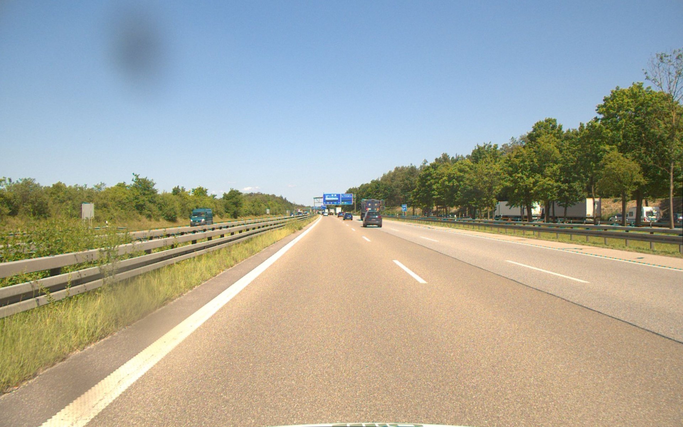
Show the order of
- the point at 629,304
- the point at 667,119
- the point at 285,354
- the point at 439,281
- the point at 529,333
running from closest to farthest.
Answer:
the point at 285,354 → the point at 529,333 → the point at 629,304 → the point at 439,281 → the point at 667,119

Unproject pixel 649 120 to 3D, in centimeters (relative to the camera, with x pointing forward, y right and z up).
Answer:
(4615, 2426, 690)

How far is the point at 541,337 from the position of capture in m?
6.93

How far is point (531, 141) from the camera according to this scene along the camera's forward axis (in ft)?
234

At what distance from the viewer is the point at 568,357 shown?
19.7 ft

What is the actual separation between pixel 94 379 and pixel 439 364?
3266 millimetres

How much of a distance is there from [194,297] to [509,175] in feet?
205

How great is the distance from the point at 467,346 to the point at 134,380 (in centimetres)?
355

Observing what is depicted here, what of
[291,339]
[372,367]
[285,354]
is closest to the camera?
[372,367]

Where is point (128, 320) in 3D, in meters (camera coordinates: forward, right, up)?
(7.65, -2.91, -1.41)

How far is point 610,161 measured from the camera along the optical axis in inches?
1660

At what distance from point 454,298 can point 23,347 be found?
272 inches

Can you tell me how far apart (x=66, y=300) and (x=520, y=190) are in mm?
64347

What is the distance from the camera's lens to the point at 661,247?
919 inches

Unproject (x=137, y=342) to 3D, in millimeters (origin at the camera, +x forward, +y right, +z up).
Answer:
(6575, -2404, -1448)

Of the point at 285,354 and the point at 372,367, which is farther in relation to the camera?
the point at 285,354

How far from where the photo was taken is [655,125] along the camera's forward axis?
4272 centimetres

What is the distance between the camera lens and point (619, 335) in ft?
23.4

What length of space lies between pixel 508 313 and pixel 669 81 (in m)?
41.9

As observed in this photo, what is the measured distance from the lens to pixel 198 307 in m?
8.99

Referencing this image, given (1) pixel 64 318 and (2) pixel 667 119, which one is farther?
(2) pixel 667 119

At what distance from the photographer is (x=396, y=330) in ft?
24.3

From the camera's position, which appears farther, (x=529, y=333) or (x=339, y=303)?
(x=339, y=303)
